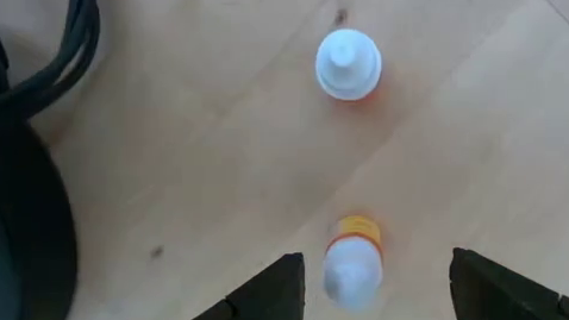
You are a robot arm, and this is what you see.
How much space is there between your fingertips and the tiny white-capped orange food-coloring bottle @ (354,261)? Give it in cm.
0.7 cm
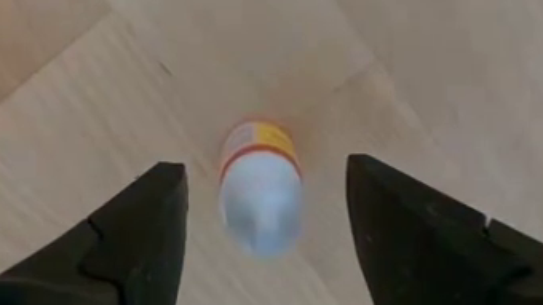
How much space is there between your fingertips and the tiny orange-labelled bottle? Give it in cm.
0.9 cm
